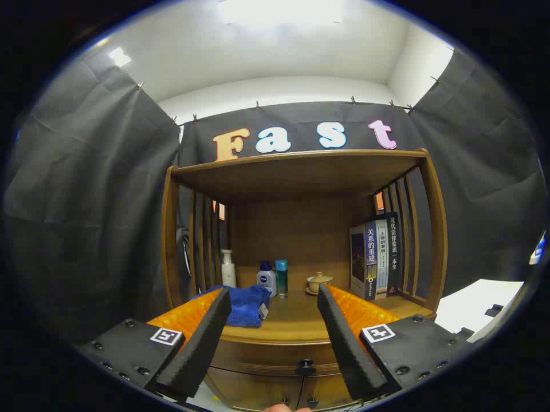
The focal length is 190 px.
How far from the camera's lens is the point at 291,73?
183.1cm

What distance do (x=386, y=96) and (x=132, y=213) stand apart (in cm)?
269.9

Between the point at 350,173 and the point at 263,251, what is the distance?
431mm

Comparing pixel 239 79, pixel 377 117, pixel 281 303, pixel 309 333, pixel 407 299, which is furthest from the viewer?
pixel 239 79

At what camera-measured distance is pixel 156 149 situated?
1111 mm

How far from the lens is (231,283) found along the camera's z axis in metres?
0.539

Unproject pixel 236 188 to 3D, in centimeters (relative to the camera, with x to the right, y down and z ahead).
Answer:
(-10.5, -5.6, 50.8)

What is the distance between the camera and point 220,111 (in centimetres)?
167.3

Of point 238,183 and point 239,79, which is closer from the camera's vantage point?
point 238,183

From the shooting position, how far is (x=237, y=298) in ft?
1.267

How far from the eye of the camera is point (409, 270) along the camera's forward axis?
364 millimetres

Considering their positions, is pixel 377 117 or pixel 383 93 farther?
pixel 383 93

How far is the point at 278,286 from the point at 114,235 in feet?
2.592

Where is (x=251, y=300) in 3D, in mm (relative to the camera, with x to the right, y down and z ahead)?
(-53, 241, 365)

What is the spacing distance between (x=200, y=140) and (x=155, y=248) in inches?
45.73

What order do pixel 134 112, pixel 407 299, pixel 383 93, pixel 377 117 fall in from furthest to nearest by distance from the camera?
1. pixel 383 93
2. pixel 377 117
3. pixel 134 112
4. pixel 407 299

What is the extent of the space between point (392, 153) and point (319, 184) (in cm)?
23.5

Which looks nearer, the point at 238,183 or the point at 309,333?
the point at 309,333

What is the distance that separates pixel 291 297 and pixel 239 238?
12.13 inches

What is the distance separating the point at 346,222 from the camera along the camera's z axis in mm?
639

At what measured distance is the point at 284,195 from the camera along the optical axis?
0.603 m

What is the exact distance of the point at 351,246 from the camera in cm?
57.8

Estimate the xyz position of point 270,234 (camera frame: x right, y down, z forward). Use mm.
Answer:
(-18, 119, 669)
